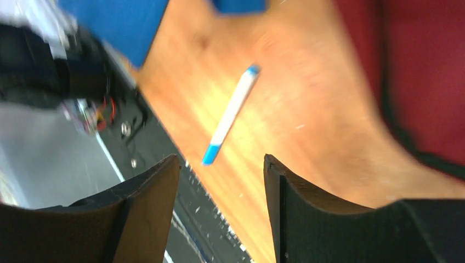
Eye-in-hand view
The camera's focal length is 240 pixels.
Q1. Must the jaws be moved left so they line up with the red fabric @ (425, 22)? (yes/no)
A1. No.

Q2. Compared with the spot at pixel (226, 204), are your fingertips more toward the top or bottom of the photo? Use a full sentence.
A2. The fingertips are nearer the top of the photo than the spot at pixel (226, 204).

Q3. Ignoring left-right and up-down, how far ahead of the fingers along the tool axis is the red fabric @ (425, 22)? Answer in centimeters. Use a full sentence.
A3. Looking down the gripper's axis, the fingertips are behind the red fabric @ (425, 22) by 8.3 centimetres.

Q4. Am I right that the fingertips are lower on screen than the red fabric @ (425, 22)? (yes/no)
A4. Yes.

